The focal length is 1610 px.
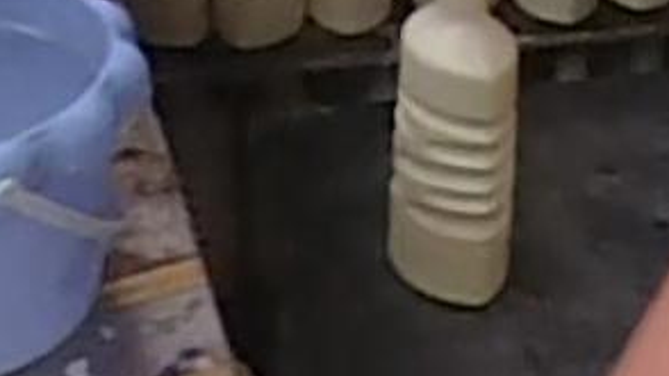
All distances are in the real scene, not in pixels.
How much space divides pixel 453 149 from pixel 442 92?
4.0 centimetres

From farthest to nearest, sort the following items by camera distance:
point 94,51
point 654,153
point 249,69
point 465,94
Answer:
point 249,69 > point 654,153 > point 465,94 > point 94,51

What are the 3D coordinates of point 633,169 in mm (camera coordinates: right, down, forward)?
(232, -14, 1238)

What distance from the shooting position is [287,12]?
151.9cm

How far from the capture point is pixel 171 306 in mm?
656

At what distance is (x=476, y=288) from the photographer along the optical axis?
3.486 ft

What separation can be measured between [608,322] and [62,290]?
1.753ft

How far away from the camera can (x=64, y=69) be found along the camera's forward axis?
0.631 meters

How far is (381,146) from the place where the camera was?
1.276m

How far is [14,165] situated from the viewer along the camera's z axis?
530 millimetres

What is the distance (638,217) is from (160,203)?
56.0 centimetres

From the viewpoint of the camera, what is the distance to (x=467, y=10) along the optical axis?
1.000 metres

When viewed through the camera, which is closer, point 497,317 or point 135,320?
point 135,320

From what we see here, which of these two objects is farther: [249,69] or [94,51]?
[249,69]

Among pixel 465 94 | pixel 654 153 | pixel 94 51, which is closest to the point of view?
pixel 94 51

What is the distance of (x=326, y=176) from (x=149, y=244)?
0.608 meters

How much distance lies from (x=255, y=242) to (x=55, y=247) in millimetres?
741

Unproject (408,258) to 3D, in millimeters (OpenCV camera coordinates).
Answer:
(50, 48, 1101)

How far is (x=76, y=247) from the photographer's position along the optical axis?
22.48 inches

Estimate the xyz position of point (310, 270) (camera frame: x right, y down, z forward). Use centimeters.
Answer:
(-1.9, 6.7, 132.5)

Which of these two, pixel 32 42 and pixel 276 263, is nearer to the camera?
pixel 32 42

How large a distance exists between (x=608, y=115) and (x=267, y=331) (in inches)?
13.38

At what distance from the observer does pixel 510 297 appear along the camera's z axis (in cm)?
106.2
